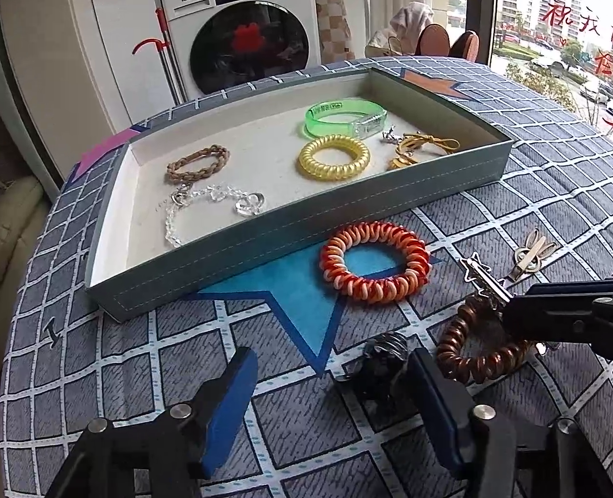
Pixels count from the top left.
Question: Distance of the spot at x=385, y=30 relative to the spot at x=200, y=61?
1: 70.7 centimetres
2: 114.9 centimetres
3: 43.5 centimetres
Answer: 1

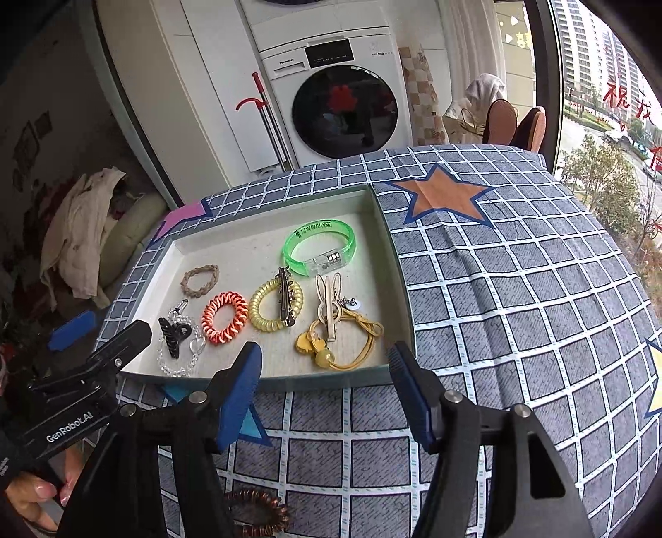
Question: Distance of the spot at x=390, y=128 relative to the spot at x=312, y=93?
1: 25.6 centimetres
2: 100.7 centimetres
3: 63.8 centimetres
4: 40.5 centimetres
Answer: 4

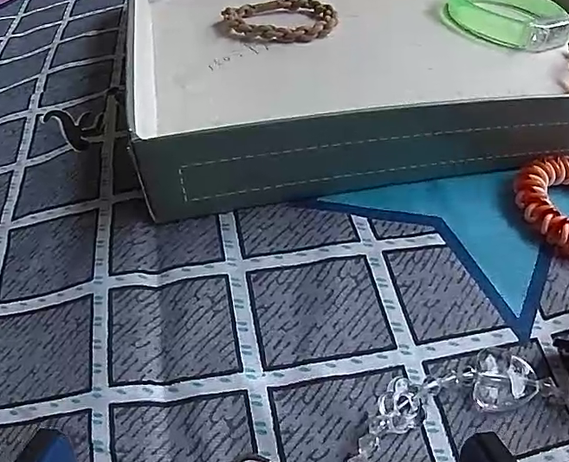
Question: Distance of the spot at x=506, y=375 relative to the spot at x=183, y=413?
1: 4.3 centimetres
2: 8.8 centimetres
Answer: 2

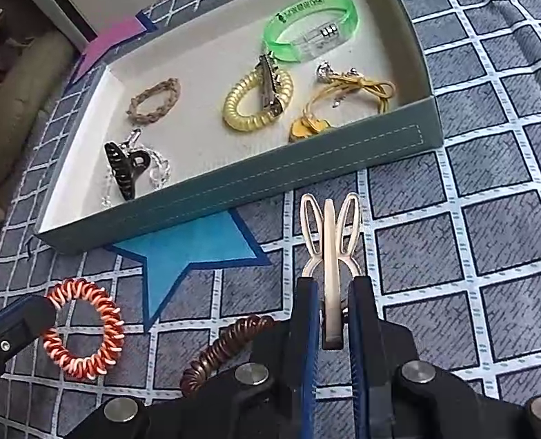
Question: Distance of the spot at x=271, y=105 relative to the spot at x=131, y=100?
1: 16.7 centimetres
2: 6.5 centimetres
3: 10.5 centimetres
4: 4.1 centimetres
Answer: 1

